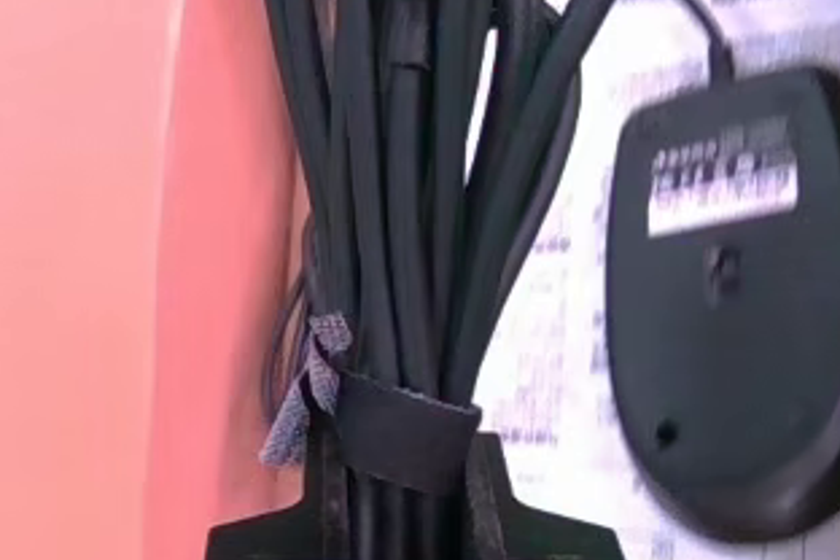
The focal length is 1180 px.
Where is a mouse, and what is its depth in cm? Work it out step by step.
Pixel: (757, 308)
Edge pixels: (753, 76), (753, 542)
Size in pixels = 542 - 76 = 466 px
Actual size ≈ 9.2 cm
Distance = focal length * actual size / size in pixels = 1180 * 9.2 / 466 = 23.3 cm
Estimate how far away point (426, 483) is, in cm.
15.2
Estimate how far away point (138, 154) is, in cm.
30.0
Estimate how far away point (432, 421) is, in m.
0.15
